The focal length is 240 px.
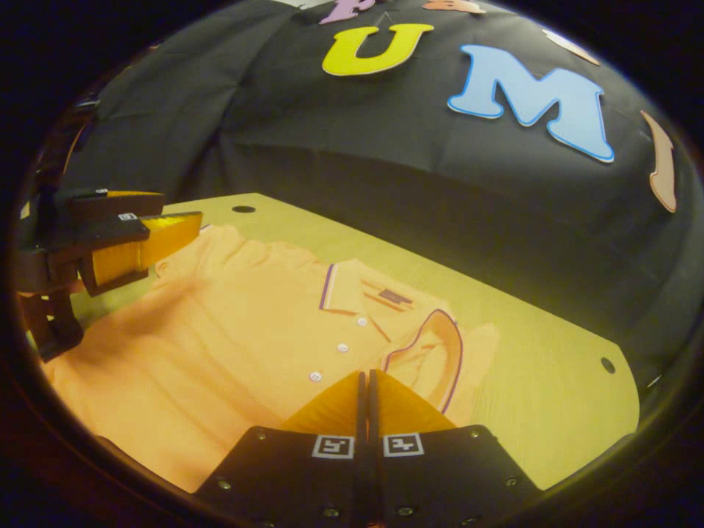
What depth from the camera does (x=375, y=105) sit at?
0.44 meters

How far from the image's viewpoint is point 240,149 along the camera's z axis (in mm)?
669

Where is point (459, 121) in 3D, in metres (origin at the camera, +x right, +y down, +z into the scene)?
(0.218, -0.343, 0.364)

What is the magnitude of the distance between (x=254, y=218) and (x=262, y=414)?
1.513 ft

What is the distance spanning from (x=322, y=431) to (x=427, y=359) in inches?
5.99

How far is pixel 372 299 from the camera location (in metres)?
0.28

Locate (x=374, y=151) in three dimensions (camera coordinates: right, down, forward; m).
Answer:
(0.048, -0.293, 0.477)

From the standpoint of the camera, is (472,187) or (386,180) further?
(386,180)

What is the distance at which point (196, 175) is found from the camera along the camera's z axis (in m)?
0.82

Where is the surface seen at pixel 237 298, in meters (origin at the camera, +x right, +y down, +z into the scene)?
(-0.117, 0.039, 0.217)

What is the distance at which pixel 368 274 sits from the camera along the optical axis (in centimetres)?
33.9

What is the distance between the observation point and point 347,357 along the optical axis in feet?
0.61

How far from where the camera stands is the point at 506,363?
0.698ft

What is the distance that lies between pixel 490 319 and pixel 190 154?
3.924ft

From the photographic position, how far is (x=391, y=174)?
0.47 m

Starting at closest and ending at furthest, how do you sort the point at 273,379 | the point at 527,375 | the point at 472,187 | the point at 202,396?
the point at 202,396 → the point at 273,379 → the point at 527,375 → the point at 472,187

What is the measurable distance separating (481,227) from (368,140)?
33.7cm

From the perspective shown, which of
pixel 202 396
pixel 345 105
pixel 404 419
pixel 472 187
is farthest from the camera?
pixel 345 105

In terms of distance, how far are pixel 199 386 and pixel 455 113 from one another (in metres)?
0.62

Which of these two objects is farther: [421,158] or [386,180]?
[386,180]

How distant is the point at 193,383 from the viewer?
11.8 cm

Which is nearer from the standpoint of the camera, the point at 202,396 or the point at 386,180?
the point at 202,396

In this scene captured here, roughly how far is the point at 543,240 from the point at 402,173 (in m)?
0.34
